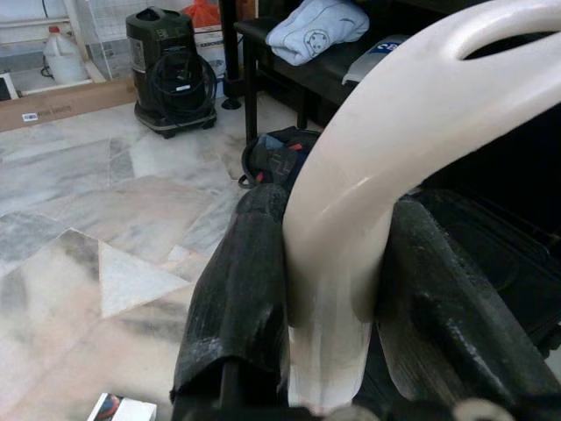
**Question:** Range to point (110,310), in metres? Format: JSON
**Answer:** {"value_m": 0.846}

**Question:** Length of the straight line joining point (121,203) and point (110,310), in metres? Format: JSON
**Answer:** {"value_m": 0.378}

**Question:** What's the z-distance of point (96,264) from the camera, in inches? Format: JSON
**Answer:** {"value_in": 36.8}

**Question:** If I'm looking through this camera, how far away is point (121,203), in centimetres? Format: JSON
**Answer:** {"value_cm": 110.6}

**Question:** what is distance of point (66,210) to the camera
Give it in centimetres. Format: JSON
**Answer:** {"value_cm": 107.2}

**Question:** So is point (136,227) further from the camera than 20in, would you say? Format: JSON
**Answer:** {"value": true}

